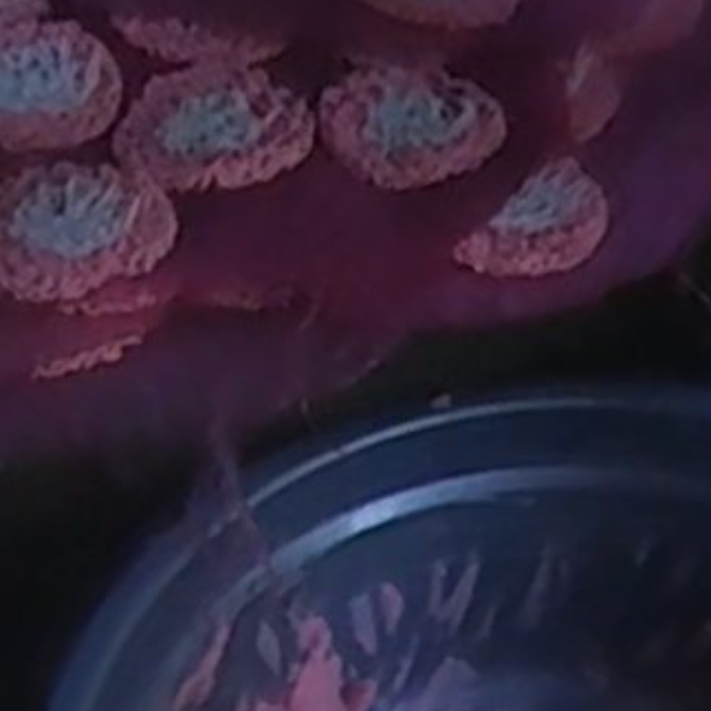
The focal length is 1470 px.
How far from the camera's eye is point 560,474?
0.646m

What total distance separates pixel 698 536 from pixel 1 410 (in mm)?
315

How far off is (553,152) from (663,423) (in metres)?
0.122

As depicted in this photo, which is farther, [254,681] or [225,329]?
[254,681]

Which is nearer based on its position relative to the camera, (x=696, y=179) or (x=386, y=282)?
(x=386, y=282)

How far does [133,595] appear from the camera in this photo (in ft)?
1.820

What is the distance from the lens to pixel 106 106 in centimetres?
61.7

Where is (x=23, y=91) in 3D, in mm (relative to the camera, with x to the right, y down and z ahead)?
(-140, -112, 620)

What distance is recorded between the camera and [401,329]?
1.798ft

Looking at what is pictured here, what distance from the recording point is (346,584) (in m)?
0.639

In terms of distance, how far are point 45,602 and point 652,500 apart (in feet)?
0.875

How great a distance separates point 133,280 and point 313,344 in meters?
0.071

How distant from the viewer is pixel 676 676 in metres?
0.695

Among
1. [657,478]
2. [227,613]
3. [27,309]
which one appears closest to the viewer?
[27,309]

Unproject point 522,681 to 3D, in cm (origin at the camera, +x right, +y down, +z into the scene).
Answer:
(8.1, 15.9, 71.6)

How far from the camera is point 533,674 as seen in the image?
2.354 feet

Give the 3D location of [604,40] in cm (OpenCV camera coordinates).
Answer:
(11.0, -14.0, 68.3)

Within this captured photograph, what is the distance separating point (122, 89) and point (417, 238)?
14.6 cm

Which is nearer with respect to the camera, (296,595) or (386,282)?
(386,282)

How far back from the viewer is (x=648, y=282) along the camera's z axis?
59.0 cm

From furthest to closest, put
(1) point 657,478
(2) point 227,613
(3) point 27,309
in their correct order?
(1) point 657,478
(2) point 227,613
(3) point 27,309

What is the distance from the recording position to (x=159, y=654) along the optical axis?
22.09 inches

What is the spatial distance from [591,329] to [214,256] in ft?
0.502
